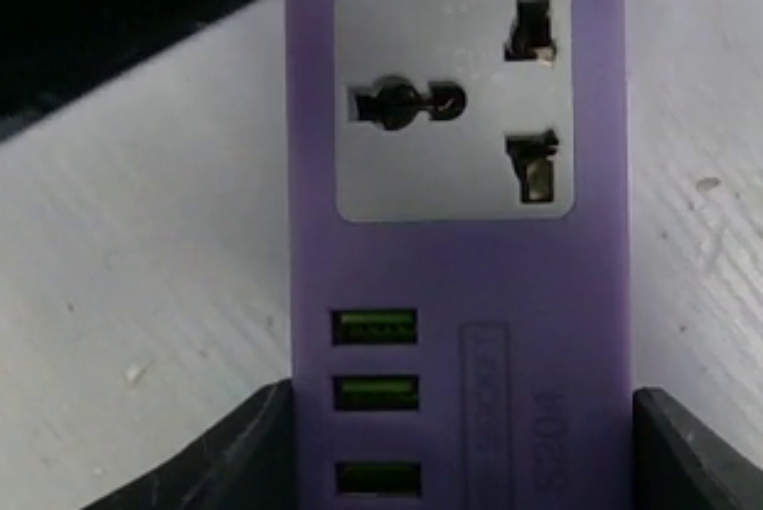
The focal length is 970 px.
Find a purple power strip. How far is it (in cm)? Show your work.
Pixel: (459, 341)
Endpoints: (294, 270), (626, 264)
Size in the image = sqrt((626 - 294)^2 + (270 - 264)^2) = 332 px
Real size: about 4.7 cm
Depth = focal length * real size / size in the image = 970 * 4.7 / 332 = 13.7 cm
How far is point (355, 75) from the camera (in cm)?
13.7
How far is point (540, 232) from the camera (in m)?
0.135
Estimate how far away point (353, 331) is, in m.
0.137
